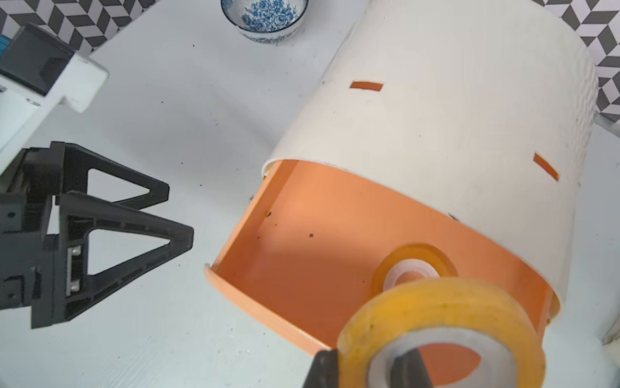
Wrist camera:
Operator: Which object, pixel (142, 6) or pixel (531, 165), has more distance to the camera?
Robot: Pixel (142, 6)
Operator: what depth is pixel (159, 296) at
I need it in cm.
Robot: 41.7cm
Operator: How far back from the lens is pixel (604, 190), in cm?
Robot: 44.9cm
Operator: Estimate, in the real 3D scene, the distance from pixel (23, 21) to pixel (159, 296). I need it in cm.
Robot: 40.1cm
